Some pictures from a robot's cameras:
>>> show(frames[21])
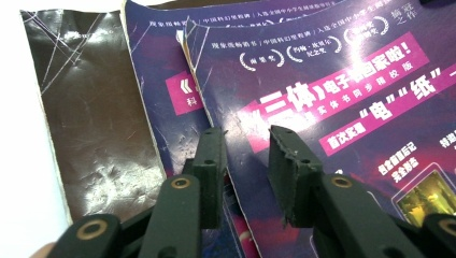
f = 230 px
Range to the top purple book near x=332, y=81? Roughly 13.8 centimetres.
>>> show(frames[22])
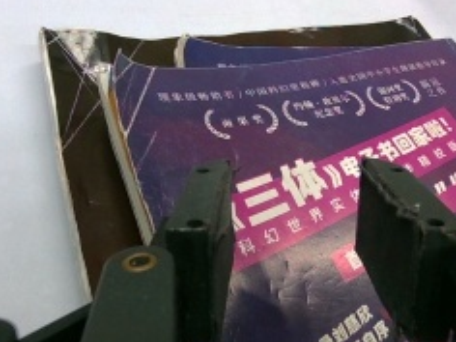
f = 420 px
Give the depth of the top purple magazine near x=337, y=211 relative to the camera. Somewhere near 14.5 centimetres.
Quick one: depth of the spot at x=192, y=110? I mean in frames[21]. Roughly 11.2 centimetres from the viewpoint.
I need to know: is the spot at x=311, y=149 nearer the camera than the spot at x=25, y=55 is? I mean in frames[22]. Yes.
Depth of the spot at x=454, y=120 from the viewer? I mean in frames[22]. Roughly 18.2 centimetres.
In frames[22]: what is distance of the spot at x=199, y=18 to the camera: 21.9 centimetres.
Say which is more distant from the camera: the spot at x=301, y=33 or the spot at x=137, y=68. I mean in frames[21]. The more distant is the spot at x=301, y=33.
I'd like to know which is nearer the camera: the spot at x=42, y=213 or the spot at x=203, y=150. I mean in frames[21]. Going with the spot at x=203, y=150.
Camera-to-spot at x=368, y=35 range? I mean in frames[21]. Estimated at 16.7 centimetres.
